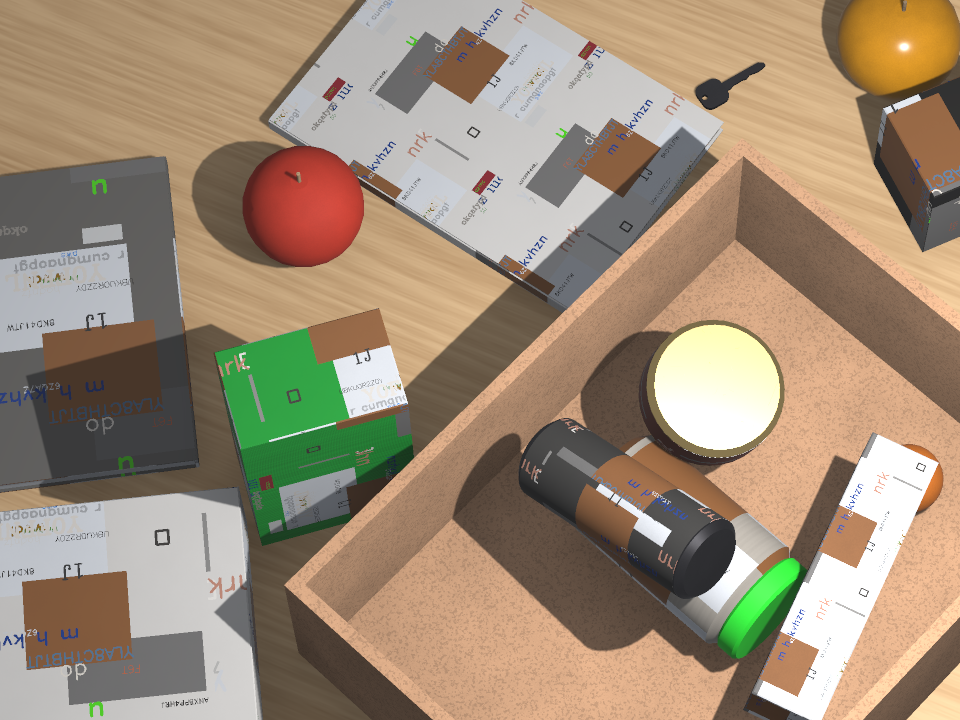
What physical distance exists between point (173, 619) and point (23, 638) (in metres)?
0.090

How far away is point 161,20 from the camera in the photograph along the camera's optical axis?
2.357 m

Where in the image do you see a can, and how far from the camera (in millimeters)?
[627,508], 2059 millimeters

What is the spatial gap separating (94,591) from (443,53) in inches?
17.59

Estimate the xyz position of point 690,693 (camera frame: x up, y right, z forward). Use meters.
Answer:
(-0.203, 0.128, 2.154)

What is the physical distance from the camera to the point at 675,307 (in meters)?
2.259

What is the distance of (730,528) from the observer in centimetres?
205.4

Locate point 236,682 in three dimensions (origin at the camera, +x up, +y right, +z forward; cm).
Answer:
(-19.2, -14.5, 210.3)

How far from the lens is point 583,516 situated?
2.079 m

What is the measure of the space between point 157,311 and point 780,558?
0.435 m

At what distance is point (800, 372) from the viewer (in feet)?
7.344

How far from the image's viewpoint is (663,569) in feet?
6.705

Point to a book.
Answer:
(500,134)

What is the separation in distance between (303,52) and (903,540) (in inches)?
20.34

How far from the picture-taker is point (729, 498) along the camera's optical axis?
2.144 meters

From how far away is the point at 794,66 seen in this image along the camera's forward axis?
233.1 centimetres

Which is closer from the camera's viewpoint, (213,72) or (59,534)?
(59,534)

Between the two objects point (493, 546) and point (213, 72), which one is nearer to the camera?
point (493, 546)

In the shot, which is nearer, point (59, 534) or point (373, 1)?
point (59, 534)
